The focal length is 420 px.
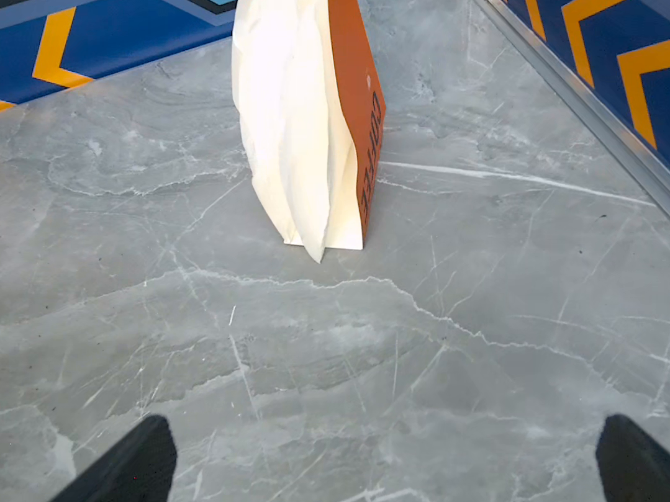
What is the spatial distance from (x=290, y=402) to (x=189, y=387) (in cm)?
6.2

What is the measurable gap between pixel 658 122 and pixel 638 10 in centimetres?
8.4

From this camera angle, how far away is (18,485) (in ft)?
0.859

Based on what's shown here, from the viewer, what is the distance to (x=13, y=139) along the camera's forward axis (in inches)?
16.59

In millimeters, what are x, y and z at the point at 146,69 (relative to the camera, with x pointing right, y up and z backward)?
(-189, 176, -439)

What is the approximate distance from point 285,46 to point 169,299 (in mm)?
170

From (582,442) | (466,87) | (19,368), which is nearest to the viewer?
(582,442)

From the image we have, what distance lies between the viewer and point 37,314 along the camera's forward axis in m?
0.315

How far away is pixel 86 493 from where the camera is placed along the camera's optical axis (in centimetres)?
8.2

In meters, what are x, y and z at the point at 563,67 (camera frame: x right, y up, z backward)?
(0.232, 0.174, -0.380)

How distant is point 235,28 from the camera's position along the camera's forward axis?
0.230m

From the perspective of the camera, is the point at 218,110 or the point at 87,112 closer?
the point at 218,110

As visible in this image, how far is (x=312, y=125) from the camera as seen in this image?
0.222 meters

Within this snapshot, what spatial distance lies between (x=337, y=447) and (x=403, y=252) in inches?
4.32

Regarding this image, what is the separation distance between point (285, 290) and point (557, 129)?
225 mm

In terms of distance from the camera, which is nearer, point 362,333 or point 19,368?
point 362,333

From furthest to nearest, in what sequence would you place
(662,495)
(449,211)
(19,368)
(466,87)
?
(466,87)
(19,368)
(449,211)
(662,495)

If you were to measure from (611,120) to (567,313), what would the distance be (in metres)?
0.214

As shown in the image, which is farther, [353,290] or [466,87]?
[466,87]

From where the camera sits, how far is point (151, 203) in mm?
342

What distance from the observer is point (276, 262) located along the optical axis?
290 millimetres

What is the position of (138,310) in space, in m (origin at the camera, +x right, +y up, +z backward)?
(-0.124, -0.033, -0.297)

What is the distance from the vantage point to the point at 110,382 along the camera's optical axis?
278 mm
